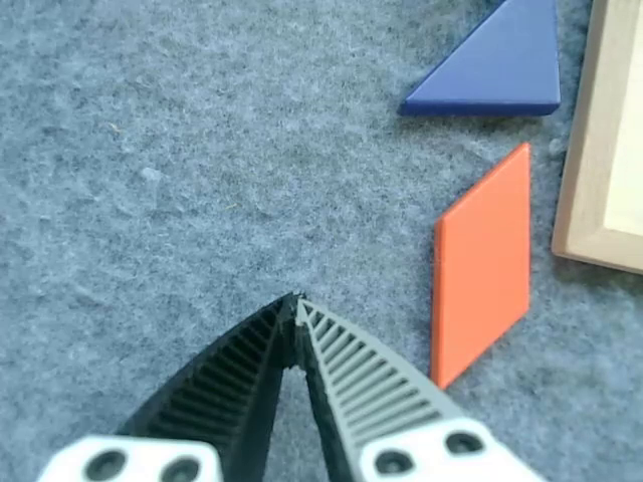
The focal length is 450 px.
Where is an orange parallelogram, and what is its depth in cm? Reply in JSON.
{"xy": [481, 265], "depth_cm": 12.7}
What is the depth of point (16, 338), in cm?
13.2
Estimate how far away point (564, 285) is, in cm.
13.5
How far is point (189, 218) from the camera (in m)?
0.14
